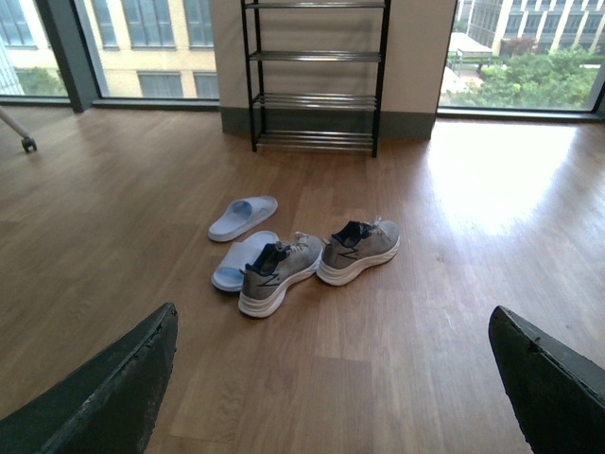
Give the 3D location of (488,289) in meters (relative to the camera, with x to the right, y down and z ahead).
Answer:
(0.417, 0.131, 0.841)

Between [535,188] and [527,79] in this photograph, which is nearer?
[535,188]

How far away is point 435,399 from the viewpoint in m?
0.626

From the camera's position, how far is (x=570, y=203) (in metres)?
1.197

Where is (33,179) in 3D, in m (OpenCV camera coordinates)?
(-0.957, -0.186, 1.326)

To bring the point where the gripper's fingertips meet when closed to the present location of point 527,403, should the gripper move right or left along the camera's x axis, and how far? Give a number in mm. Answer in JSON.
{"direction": "right", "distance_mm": 43}

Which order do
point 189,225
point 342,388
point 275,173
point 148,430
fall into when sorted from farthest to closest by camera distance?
point 275,173 > point 189,225 > point 342,388 > point 148,430

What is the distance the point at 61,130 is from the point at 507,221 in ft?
6.344

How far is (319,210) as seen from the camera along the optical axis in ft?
3.780

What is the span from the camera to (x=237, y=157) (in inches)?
59.52

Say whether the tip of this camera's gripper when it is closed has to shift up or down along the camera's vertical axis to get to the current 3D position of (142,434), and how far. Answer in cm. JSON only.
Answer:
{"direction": "down", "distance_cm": 2.2}

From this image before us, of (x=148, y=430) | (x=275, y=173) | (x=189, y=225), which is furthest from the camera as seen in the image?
(x=275, y=173)

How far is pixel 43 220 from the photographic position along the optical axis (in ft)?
3.574

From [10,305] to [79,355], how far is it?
24.3 cm

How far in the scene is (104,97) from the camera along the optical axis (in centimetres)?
215.8

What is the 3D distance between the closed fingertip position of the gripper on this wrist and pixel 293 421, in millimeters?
564

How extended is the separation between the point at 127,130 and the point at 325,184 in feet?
3.601

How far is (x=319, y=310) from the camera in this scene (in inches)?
31.16

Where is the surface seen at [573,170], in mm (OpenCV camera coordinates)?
(1024, -230, 1410)

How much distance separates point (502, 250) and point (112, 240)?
3.395 feet

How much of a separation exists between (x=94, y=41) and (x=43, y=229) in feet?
4.802

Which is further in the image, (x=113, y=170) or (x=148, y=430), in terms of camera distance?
(x=113, y=170)

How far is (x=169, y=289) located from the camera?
84.4 cm

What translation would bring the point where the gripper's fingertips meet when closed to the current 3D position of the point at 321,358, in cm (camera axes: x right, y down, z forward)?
(2.7, 21.2, 59.1)

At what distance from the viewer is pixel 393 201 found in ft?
3.954

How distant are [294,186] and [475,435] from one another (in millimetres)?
905
